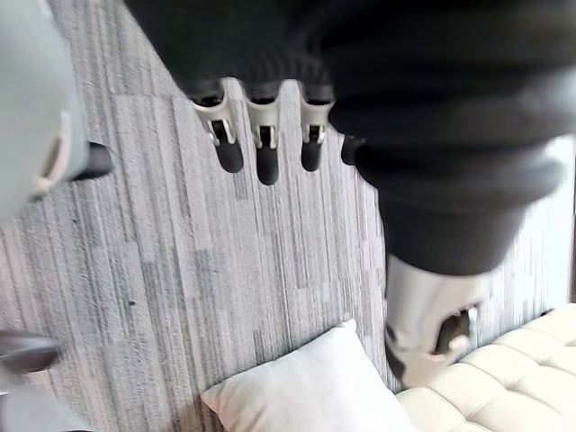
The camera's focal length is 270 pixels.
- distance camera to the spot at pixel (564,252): 51.3in.
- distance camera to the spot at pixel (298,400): 21.0in.
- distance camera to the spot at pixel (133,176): 20.1in.
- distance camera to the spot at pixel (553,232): 48.9in.
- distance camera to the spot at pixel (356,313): 31.2in.
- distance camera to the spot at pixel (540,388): 29.2in.
